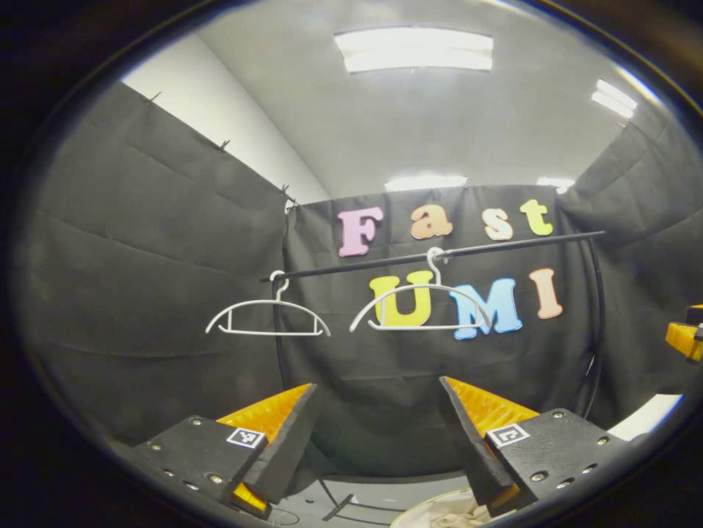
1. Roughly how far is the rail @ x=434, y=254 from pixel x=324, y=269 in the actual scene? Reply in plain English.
Just about 281mm.
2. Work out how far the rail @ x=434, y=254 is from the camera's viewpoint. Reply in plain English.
Approximately 497mm.
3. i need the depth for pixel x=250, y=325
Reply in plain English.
Roughly 1022mm from the viewpoint.
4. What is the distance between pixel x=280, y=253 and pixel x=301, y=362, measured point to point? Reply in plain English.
The distance is about 790mm.
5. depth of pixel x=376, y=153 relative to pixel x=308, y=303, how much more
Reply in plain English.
Looks like 1660mm.
